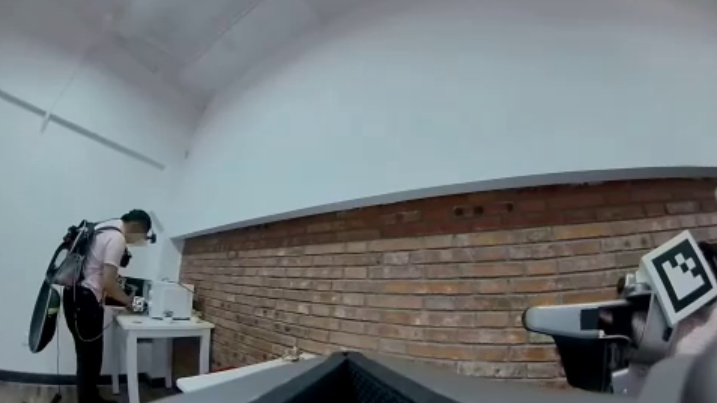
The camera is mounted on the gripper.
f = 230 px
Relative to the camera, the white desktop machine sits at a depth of 1251 mm.
